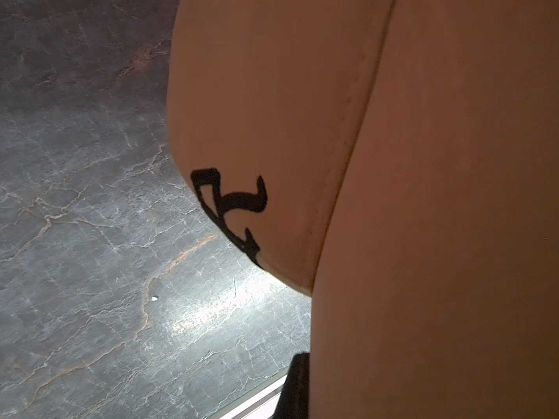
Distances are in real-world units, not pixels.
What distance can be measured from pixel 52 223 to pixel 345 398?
0.957 ft

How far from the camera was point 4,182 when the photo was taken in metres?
0.25

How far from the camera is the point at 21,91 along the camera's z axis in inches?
9.67

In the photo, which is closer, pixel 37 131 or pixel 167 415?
pixel 37 131

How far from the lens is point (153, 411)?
29.8cm

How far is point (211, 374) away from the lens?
1.033 ft

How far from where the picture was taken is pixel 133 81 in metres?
0.27

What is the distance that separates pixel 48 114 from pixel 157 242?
0.13 m

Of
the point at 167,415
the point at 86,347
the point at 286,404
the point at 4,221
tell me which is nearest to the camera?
the point at 286,404

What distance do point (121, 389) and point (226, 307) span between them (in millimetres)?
119

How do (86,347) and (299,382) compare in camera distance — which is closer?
(299,382)

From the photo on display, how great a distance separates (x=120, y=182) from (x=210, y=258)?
108 millimetres

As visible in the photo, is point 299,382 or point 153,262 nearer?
point 299,382

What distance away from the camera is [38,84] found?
0.816ft

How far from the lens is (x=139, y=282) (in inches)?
11.16

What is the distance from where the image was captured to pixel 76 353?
0.891ft

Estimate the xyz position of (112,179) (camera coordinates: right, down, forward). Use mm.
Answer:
(-151, -26, 270)

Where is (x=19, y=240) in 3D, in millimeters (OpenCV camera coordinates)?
(-213, 24, 253)

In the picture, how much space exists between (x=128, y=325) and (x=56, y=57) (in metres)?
0.23

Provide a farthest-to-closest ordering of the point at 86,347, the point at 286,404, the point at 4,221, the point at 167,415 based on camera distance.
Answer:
the point at 167,415 → the point at 86,347 → the point at 4,221 → the point at 286,404

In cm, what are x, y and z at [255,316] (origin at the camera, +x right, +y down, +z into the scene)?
(-2.7, 12.2, 32.6)

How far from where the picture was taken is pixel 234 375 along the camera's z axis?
0.32m

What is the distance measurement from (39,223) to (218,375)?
0.22 m
